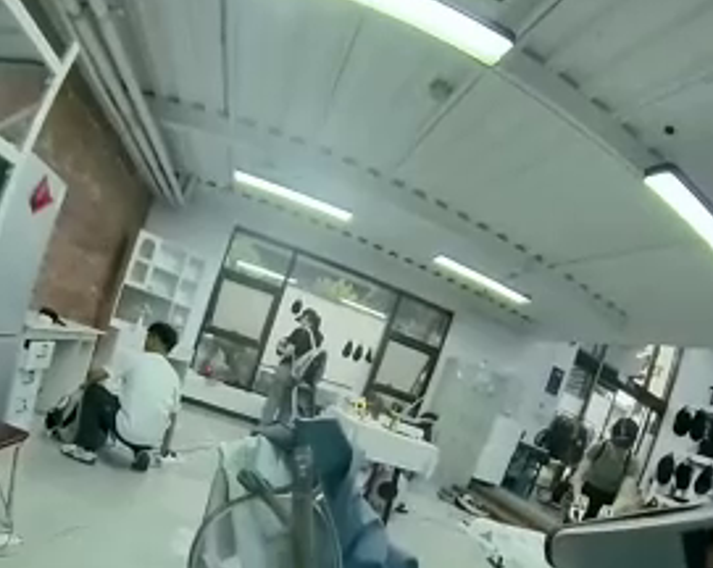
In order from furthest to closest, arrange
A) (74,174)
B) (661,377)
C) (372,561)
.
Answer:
1. (661,377)
2. (74,174)
3. (372,561)

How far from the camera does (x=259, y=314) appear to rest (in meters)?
4.331

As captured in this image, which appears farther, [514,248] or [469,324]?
[469,324]

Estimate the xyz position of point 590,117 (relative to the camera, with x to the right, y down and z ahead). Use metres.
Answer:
(1.225, -0.931, 2.057)

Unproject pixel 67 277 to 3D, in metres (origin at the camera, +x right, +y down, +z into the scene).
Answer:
(-2.513, -0.201, 3.044)

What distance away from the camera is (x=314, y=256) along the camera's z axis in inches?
179.95

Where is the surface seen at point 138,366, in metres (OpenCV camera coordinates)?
(-1.259, 0.428, 2.056)

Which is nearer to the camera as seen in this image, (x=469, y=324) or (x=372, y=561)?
(x=372, y=561)

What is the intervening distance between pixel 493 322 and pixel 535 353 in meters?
0.738

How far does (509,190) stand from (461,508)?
3.270 metres

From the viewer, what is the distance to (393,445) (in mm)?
2535

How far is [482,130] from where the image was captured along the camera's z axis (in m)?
2.726

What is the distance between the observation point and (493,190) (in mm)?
3335

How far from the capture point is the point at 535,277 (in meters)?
4.208

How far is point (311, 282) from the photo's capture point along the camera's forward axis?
449.9cm

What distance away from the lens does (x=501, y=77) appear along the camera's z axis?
195.2 cm

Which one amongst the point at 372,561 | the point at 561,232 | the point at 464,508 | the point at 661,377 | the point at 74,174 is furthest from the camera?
the point at 661,377

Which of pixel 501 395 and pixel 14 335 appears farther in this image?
pixel 501 395

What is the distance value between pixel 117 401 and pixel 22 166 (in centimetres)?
136.6

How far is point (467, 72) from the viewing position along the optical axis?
7.577 ft

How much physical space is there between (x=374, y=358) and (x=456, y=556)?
93.93 inches

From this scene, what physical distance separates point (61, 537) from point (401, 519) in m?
2.680

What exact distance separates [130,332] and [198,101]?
2.387m
